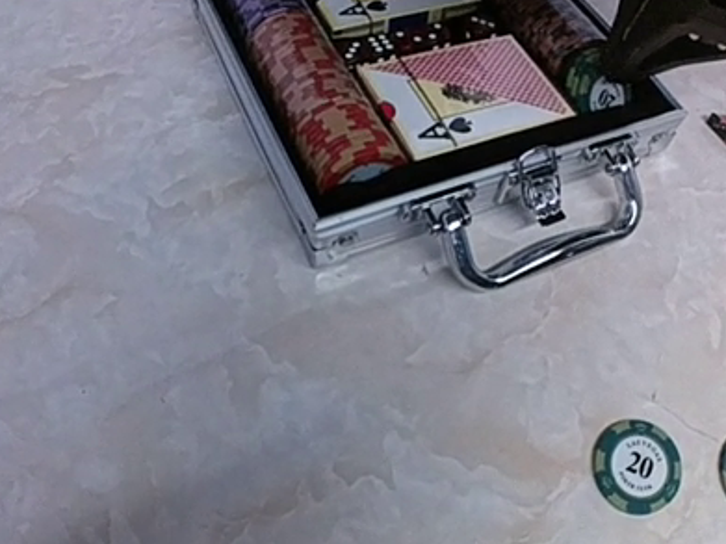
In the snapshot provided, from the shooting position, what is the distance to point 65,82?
33.5cm

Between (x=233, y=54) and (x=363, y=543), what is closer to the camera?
(x=363, y=543)

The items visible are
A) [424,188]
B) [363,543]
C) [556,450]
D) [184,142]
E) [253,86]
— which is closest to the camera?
[363,543]

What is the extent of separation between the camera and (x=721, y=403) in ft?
0.848

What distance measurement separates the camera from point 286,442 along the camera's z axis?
0.242 metres

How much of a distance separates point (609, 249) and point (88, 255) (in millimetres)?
241

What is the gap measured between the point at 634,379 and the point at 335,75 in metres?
0.186

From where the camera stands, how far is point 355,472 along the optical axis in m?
0.238

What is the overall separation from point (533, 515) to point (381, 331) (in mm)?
96

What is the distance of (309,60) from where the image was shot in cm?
28.4

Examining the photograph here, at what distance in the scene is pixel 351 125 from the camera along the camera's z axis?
0.264m

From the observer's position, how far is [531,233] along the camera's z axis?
29.7cm

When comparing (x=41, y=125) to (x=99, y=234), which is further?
(x=41, y=125)

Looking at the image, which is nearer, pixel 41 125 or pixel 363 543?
pixel 363 543

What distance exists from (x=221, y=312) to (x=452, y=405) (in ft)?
0.333

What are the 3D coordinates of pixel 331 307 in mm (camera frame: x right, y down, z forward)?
(-13, 15, 273)

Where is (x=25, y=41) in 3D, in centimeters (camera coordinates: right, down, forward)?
(-20.9, -14.4, 35.3)

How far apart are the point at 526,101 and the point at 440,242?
90mm

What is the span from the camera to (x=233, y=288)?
275 millimetres

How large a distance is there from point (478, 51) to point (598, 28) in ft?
0.244

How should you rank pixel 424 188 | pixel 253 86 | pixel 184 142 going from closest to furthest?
pixel 424 188 < pixel 253 86 < pixel 184 142

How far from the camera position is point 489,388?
258 mm

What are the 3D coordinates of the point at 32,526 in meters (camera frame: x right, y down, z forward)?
(-0.128, 0.097, 0.217)
